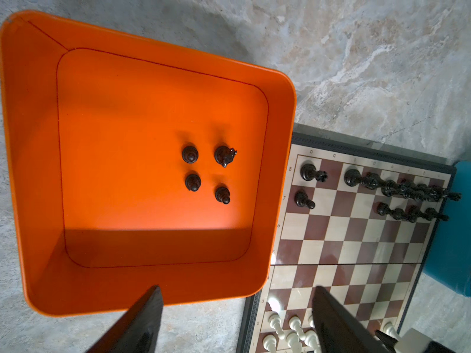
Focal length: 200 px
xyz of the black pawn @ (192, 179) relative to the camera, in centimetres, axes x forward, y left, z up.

(19.5, 4.3, 0.2)

